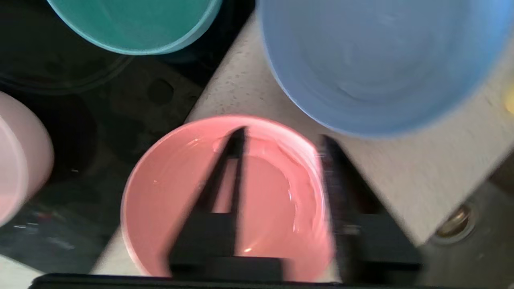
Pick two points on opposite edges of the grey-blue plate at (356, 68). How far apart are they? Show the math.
Physical size: about 18.2 cm
Edges: (272, 68), (490, 68)
Apparent size = 490 - 272 = 218 px
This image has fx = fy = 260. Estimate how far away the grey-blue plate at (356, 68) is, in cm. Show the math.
Distance = focal length * physical size / apparent size = 260 * 18.2 / 218 = 21.7 cm
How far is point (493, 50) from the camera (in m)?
0.213
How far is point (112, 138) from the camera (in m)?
0.231
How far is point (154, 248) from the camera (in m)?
0.240
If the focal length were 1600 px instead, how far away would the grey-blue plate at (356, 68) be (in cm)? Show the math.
Distance = focal length * physical size / apparent size = 1600 * 18.2 / 218 = 133.6 cm
